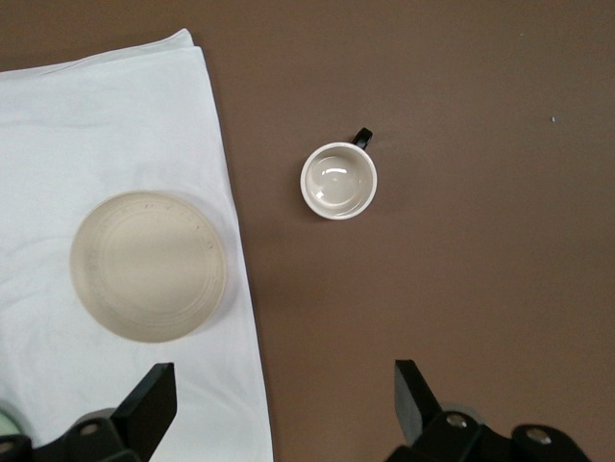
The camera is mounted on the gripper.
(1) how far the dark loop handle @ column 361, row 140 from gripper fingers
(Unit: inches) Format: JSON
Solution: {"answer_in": 15.8}
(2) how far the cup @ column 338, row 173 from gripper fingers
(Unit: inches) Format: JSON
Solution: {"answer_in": 16.3}
